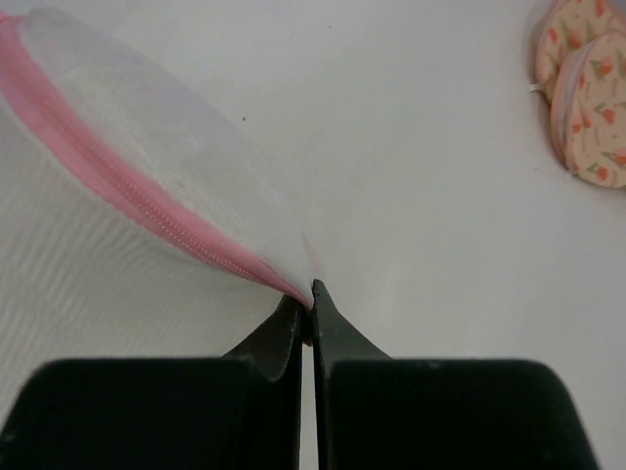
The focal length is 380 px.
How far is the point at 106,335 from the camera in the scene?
222 mm

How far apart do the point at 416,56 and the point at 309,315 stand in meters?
0.368

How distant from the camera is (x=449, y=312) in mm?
336

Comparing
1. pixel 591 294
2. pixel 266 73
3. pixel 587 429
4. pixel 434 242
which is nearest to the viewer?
pixel 266 73

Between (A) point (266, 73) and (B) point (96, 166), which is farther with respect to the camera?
(A) point (266, 73)

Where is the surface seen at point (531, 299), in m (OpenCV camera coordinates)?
(0.224, 0.064, 0.385)

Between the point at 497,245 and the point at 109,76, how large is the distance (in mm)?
364

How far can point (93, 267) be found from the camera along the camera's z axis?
0.733 ft

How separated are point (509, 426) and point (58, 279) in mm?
245

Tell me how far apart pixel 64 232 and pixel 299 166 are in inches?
6.59

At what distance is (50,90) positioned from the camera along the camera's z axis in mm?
227

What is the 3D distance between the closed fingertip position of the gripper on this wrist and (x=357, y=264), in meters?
0.163

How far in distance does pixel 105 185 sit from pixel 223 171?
77 millimetres

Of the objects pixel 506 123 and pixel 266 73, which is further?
pixel 506 123

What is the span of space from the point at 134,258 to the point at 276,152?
0.131 meters

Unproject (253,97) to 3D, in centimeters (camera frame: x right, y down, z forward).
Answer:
(-4.5, -10.9, 30.1)

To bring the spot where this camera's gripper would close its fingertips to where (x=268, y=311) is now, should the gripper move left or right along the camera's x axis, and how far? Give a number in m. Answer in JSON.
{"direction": "left", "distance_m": 0.027}

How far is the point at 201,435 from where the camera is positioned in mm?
30

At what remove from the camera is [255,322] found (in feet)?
0.845

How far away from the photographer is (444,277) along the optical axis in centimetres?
34.2

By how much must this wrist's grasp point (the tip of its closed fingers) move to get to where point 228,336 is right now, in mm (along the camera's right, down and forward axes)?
(-52, 45, 100)

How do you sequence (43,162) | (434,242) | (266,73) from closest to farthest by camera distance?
(43,162) < (266,73) < (434,242)

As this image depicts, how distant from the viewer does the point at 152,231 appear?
0.236 metres

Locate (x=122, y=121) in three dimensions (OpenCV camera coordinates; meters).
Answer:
(-0.120, -0.073, 0.242)

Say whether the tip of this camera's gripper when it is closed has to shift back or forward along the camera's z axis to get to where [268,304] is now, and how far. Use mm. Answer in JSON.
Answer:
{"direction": "forward", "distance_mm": 114}

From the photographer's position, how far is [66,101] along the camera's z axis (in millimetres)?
228

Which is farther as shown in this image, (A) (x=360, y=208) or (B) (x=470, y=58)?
(B) (x=470, y=58)
